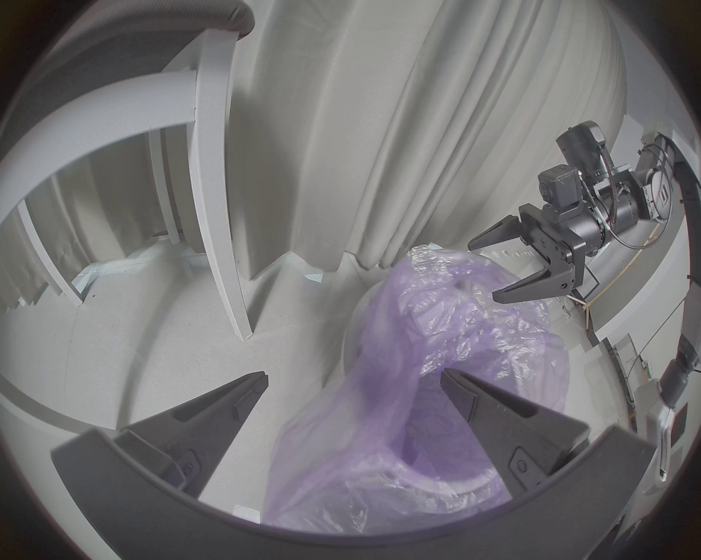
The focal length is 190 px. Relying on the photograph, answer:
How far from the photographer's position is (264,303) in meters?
0.403

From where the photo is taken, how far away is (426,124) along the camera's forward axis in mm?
280

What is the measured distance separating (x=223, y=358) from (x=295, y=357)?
13.9cm

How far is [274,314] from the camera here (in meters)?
0.393

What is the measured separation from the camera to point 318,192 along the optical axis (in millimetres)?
371

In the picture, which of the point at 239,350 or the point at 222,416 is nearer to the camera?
the point at 222,416

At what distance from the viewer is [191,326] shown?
1.024 feet

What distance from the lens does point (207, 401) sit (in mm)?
53

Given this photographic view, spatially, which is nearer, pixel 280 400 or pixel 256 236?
pixel 280 400

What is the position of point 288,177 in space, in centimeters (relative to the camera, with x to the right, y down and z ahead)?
(-12.1, -20.6, 33.5)

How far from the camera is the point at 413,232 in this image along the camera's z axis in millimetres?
490

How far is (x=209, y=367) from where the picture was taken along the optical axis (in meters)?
0.279

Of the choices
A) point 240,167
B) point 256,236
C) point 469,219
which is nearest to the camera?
point 240,167

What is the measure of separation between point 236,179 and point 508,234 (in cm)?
39.5

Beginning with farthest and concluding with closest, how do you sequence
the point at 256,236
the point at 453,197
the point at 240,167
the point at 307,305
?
1. the point at 453,197
2. the point at 307,305
3. the point at 256,236
4. the point at 240,167

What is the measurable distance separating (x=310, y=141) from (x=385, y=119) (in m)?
0.148

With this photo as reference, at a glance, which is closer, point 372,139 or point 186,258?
point 372,139

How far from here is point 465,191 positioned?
0.552m

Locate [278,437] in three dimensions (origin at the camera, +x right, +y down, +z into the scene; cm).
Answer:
(-11.5, 25.6, 24.2)

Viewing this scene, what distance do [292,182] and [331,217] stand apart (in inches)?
4.41

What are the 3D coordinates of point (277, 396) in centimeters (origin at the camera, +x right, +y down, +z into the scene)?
(-12.6, 20.3, 28.8)

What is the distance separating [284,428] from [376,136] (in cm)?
51.9

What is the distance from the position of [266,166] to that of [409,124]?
0.955 feet
